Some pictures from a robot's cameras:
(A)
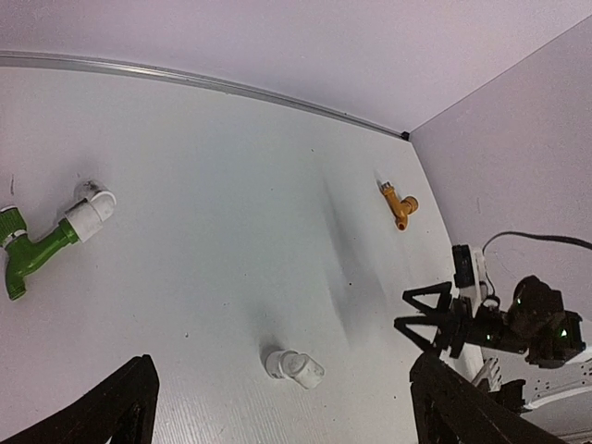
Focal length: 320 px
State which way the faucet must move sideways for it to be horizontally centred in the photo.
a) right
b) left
a)
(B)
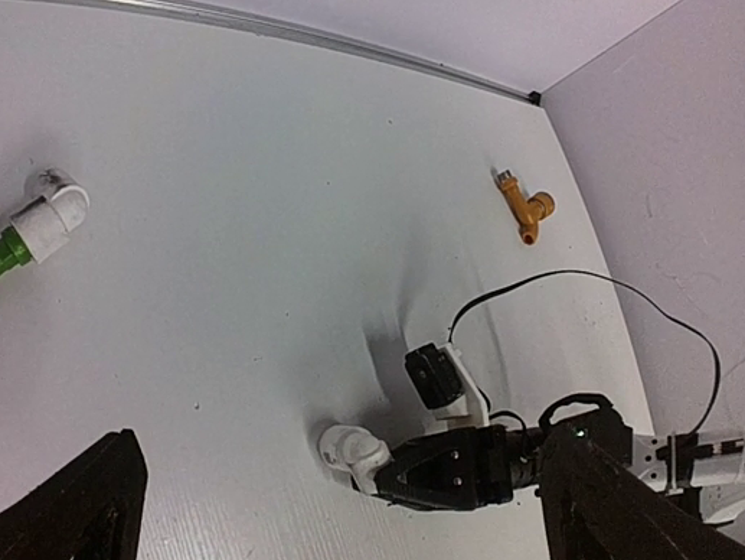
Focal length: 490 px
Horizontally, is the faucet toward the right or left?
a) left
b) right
a)
